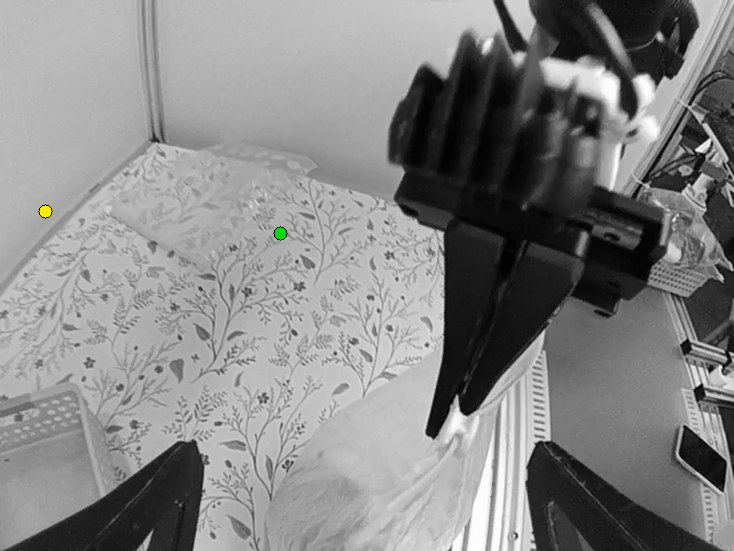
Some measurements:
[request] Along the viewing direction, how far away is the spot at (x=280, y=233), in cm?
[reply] around 62.7 cm
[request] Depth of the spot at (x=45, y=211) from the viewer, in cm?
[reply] around 52.3 cm
